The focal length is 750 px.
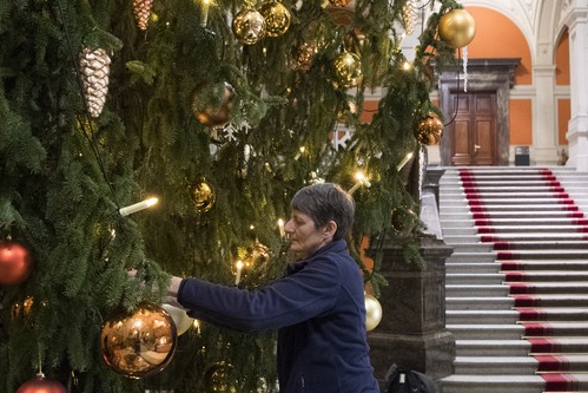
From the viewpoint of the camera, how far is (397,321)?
259 inches

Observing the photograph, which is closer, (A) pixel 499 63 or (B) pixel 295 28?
(B) pixel 295 28

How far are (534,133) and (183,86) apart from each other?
61.4 ft

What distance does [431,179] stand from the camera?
9784 mm

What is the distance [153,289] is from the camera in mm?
1876

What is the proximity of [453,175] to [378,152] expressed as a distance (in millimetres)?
11158

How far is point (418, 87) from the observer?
10.3 ft

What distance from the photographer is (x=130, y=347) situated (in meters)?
1.84

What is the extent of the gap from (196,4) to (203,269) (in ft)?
3.26

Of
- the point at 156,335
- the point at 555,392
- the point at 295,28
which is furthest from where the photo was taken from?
the point at 555,392

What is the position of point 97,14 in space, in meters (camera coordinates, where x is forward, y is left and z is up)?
(2.43, 0.61, 0.57)

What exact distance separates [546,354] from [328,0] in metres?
5.06

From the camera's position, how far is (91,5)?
2488 mm

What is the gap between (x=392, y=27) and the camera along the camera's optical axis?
326 centimetres

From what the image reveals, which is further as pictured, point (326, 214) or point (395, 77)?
point (395, 77)

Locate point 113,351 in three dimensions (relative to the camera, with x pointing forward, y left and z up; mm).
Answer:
(1859, 434, -375)

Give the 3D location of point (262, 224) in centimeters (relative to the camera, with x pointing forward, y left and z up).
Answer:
(280, 12, -11)

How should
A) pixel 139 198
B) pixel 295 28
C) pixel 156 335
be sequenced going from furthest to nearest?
1. pixel 295 28
2. pixel 139 198
3. pixel 156 335

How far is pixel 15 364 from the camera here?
6.79 ft

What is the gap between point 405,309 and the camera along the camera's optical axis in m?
6.56

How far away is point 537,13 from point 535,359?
14.9m

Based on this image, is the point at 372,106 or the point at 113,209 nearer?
the point at 113,209

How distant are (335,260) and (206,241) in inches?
32.6
